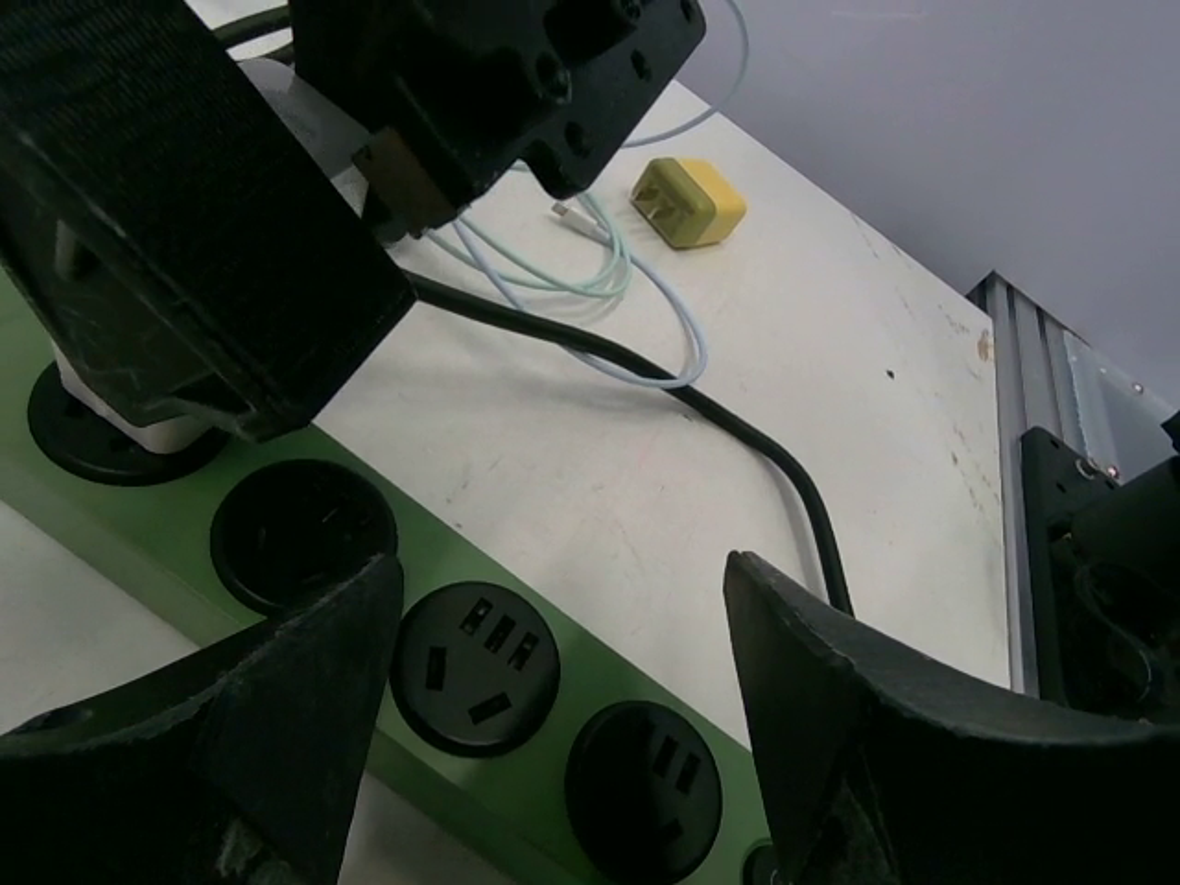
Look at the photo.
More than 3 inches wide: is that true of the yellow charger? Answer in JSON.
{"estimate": false}
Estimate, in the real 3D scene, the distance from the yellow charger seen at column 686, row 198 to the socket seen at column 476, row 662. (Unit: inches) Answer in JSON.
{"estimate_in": 10.4}
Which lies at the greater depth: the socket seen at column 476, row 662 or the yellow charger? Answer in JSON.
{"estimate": "yellow charger"}
